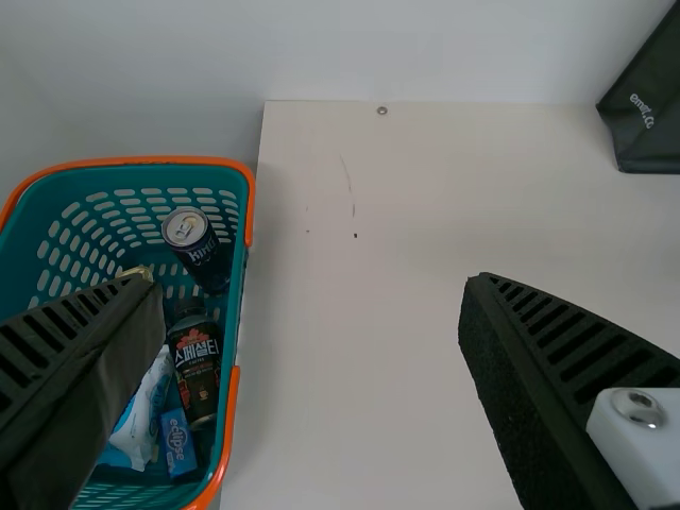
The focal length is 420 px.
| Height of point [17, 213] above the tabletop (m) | 0.06 |
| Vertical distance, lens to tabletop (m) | 0.44 |
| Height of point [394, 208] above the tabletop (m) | 0.00 |
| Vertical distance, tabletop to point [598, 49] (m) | 0.09 |
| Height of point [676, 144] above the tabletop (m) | 0.04 |
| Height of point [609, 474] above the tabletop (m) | 0.37 |
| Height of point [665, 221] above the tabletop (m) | 0.00 |
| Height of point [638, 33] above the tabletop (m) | 0.11 |
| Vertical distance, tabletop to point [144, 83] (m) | 0.03 |
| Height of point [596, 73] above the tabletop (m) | 0.05 |
